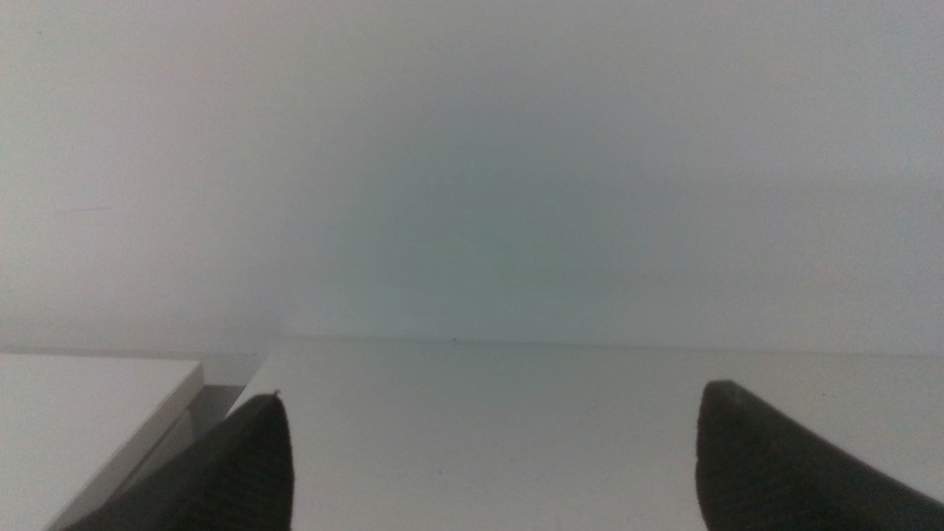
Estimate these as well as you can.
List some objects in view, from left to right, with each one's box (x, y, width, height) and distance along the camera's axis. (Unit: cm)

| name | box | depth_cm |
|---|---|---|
| white cabinet | [0, 354, 204, 177] | 50.1 |
| white cabinet | [235, 339, 709, 192] | 51.1 |

